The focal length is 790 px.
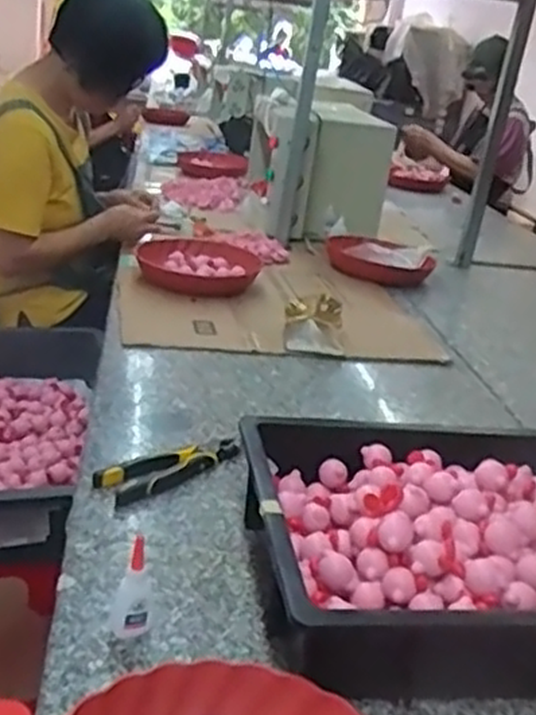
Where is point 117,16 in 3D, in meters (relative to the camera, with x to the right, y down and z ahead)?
(-0.265, -0.603, 1.370)

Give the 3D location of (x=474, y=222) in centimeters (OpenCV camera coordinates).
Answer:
(46.3, -30.3, 179.1)

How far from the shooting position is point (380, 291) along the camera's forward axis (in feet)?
5.228

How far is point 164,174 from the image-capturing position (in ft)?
8.027

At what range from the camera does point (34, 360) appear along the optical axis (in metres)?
1.517

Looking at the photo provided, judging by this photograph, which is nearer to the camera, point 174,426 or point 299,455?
point 299,455

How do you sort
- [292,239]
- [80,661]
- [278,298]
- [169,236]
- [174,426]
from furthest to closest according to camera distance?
[292,239], [169,236], [278,298], [174,426], [80,661]

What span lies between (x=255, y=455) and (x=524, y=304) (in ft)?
3.753

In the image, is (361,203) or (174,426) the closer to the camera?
(174,426)

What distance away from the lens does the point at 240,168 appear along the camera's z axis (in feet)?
8.143

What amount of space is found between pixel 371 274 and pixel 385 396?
20.82 inches

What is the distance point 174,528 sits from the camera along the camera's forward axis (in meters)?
0.784

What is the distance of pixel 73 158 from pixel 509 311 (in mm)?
946

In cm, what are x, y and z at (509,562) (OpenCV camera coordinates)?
(20.0, 17.0, 67.4)

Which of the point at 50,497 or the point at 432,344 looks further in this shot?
the point at 432,344

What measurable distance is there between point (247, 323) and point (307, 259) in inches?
18.07

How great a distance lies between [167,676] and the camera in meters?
0.557

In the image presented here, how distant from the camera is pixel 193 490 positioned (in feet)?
2.770

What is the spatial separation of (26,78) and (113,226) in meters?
0.331

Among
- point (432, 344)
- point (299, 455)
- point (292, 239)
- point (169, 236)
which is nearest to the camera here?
point (299, 455)

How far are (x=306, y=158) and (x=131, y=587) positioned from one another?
132.2 centimetres

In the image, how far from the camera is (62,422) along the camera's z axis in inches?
51.91

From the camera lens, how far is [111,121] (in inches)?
109.92
